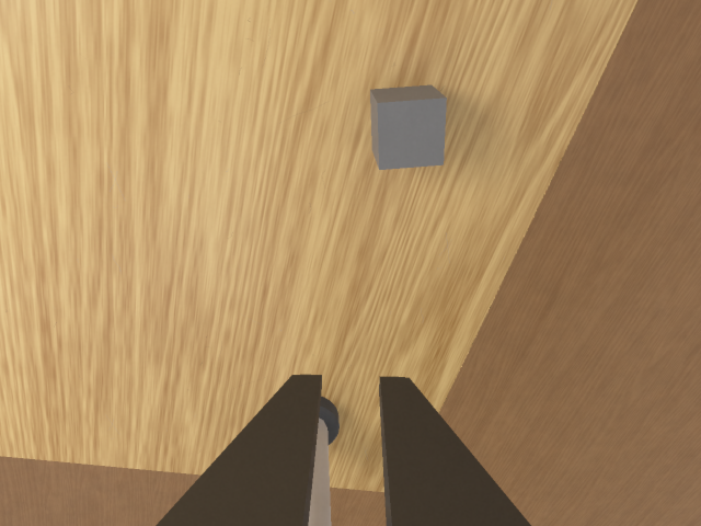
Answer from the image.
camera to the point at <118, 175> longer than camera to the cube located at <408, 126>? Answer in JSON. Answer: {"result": true}
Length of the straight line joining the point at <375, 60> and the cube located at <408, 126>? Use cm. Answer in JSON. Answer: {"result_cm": 7.1}
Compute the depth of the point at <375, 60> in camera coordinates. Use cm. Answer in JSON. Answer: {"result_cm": 39.8}
